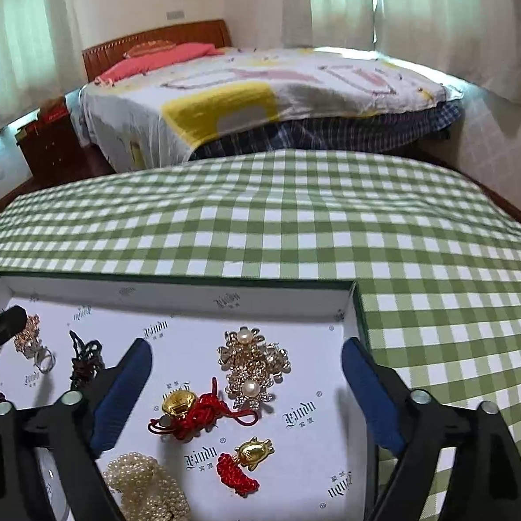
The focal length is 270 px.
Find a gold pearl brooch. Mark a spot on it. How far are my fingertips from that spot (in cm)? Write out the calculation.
Where the fingertips would meet: pixel (249, 345), depth ~ 12.9 cm
Gold pearl brooch: pixel (255, 364), depth ~ 14.9 cm
Ahead = object depth - fingertip depth = 14.9 - 12.9 = 2.0 cm
Right of the fingertips ~ 0.4 cm
Down from the fingertips ~ 1.7 cm
Straight-line distance = sqrt(ahead**2 + right**2 + down**2) = sqrt(2.0**2 + 0.4**2 + 1.7**2) = 2.7 cm
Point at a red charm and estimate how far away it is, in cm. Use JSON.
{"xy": [231, 474], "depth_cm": 10.6}
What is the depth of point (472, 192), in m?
0.290
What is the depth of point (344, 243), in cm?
20.9
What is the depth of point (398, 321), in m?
0.164
